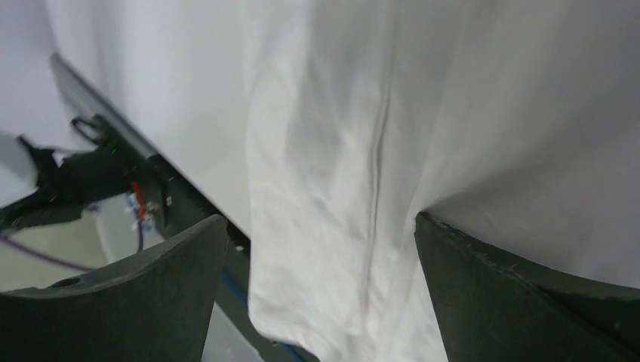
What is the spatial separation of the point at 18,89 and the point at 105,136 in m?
0.291

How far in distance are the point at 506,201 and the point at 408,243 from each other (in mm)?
49

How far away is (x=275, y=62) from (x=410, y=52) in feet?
0.266

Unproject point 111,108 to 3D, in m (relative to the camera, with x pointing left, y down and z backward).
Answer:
(0.267, -0.093, -0.405)

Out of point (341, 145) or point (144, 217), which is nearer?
point (341, 145)

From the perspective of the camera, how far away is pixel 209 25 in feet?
0.680

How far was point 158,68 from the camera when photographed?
278 mm

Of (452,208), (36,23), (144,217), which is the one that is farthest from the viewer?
(36,23)

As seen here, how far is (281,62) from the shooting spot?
0.173m

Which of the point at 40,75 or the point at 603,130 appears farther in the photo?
the point at 40,75

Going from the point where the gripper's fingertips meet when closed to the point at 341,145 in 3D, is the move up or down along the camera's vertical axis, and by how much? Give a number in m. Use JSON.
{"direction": "up", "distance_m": 0.036}

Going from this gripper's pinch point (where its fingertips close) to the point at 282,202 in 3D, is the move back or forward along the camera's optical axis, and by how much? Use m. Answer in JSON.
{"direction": "forward", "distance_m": 0.058}

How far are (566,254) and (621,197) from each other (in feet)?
0.085

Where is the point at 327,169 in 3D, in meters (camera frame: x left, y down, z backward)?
(-0.002, -0.007, -0.175)

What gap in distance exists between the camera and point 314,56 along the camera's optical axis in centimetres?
15.7

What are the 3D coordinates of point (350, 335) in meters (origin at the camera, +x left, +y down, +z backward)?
(-0.017, 0.095, -0.201)

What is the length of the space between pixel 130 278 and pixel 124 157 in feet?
1.236

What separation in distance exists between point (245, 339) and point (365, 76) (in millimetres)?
305

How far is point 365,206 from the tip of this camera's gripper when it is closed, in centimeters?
2.6

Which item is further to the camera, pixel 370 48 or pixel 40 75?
pixel 40 75

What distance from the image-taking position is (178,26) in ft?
0.766

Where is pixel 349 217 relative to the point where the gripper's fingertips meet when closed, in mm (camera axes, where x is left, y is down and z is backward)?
(-15, 1, -21)

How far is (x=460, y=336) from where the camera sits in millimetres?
103

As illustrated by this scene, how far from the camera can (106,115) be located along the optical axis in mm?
409

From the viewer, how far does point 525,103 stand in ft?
0.342

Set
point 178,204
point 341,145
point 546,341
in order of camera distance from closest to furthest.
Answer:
point 546,341
point 341,145
point 178,204

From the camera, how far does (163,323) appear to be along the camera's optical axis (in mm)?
89
